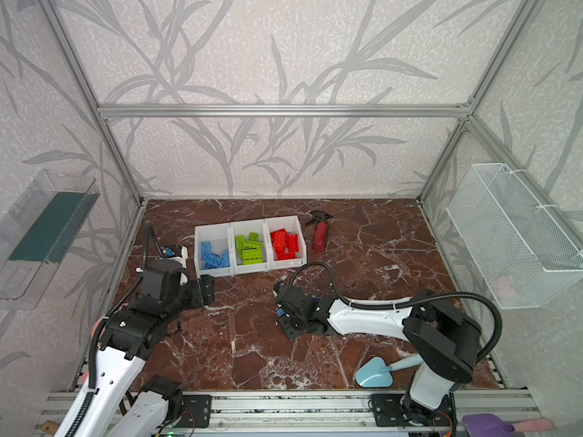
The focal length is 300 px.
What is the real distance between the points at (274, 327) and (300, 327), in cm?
17.3
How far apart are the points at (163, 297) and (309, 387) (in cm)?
49.0
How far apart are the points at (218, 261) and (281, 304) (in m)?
0.344
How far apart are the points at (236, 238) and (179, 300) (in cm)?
50.6
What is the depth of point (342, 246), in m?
1.078
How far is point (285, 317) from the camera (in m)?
0.803
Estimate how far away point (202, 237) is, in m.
1.058
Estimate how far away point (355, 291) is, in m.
0.972
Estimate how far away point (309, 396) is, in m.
0.782
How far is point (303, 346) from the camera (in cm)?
85.7
